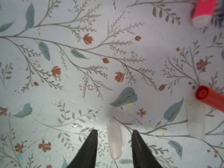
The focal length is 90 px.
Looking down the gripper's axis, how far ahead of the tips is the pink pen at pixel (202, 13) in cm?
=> 5.0
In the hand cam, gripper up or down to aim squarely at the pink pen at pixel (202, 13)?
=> up
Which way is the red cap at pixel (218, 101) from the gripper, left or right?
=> right
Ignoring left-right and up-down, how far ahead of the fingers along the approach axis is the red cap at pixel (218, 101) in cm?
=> 1.7
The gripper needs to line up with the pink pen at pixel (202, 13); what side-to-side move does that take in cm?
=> right 8.9
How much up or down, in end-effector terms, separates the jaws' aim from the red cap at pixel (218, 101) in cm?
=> up 2.5
